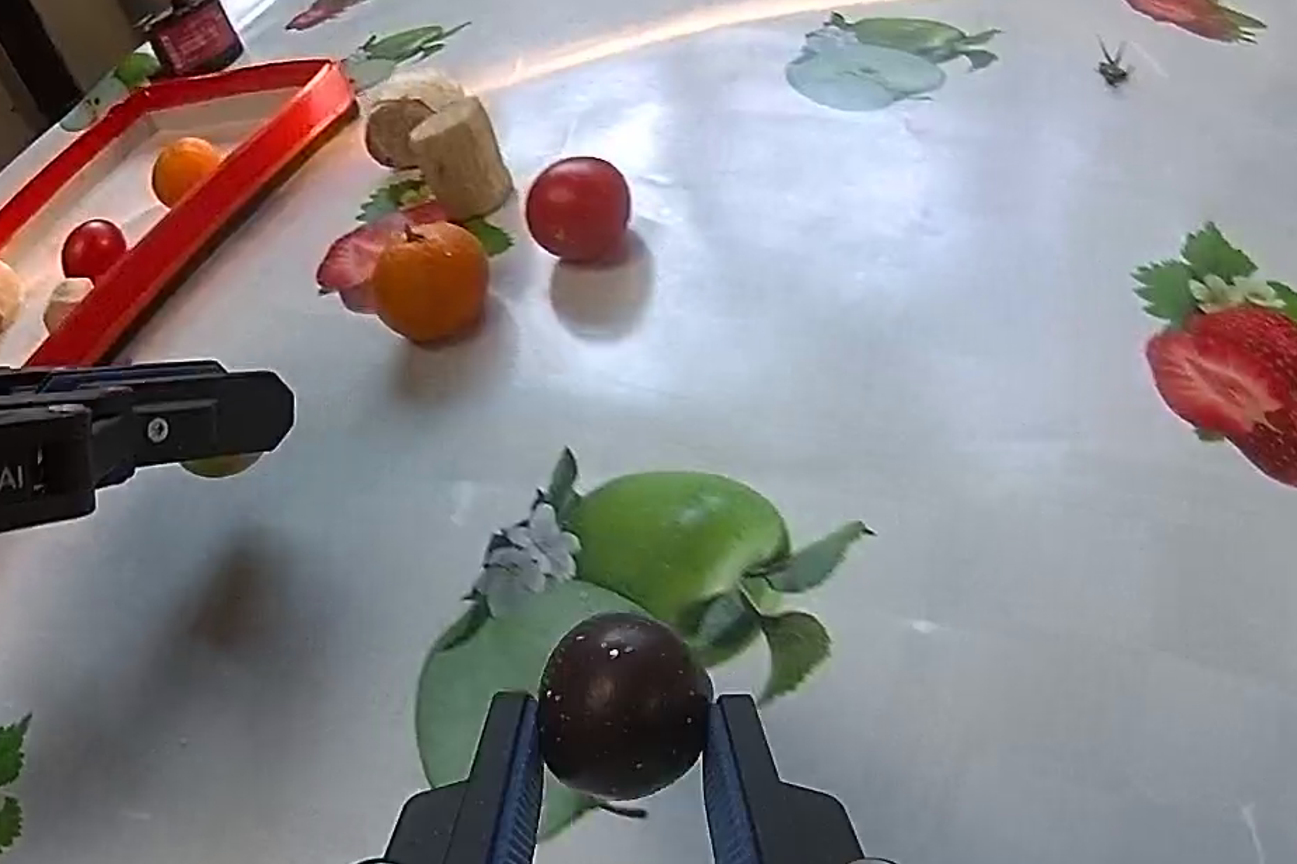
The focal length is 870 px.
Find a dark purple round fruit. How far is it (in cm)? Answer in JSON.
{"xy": [620, 693], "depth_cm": 11.1}
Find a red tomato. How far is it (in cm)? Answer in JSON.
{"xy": [581, 199], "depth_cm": 23.5}
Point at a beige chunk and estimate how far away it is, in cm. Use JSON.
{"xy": [456, 149], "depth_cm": 26.1}
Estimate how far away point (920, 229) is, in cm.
22.8
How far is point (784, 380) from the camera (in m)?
0.205
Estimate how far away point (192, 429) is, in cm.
17.1
